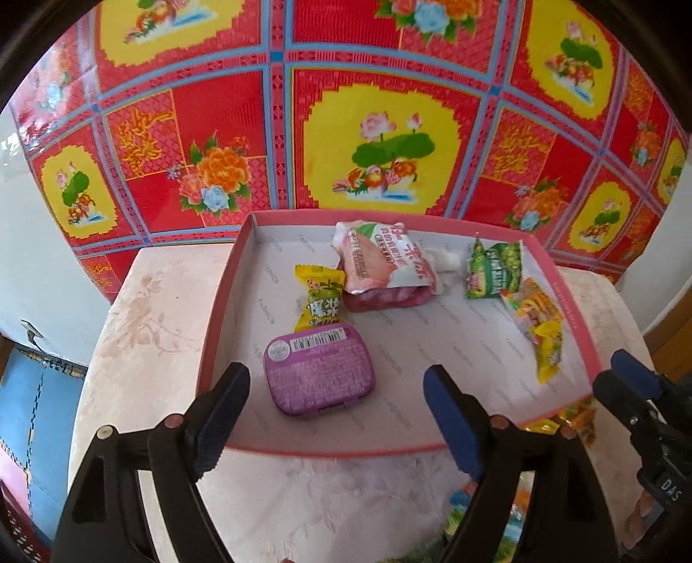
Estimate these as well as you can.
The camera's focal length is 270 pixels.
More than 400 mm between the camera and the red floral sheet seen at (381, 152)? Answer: no
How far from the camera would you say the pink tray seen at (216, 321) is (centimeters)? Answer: around 14.3 cm
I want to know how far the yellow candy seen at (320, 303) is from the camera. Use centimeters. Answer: around 16.0 cm
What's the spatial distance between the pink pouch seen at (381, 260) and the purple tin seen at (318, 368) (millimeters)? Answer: around 85 mm
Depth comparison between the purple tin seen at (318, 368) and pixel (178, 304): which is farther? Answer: pixel (178, 304)
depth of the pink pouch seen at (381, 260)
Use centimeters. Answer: around 17.8 cm
